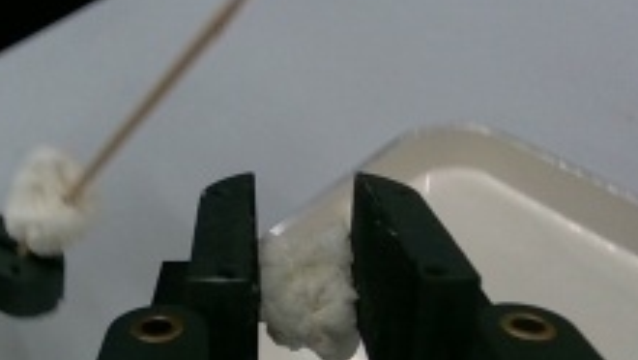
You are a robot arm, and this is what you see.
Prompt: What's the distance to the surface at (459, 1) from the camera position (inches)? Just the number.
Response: 14.0

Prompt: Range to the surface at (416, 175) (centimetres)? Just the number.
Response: 26.1

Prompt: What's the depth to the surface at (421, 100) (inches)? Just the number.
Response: 11.9

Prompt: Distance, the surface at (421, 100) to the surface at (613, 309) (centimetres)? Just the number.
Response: 13.2

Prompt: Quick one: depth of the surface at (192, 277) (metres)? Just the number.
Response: 0.076

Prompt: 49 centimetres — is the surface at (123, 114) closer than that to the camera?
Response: Yes

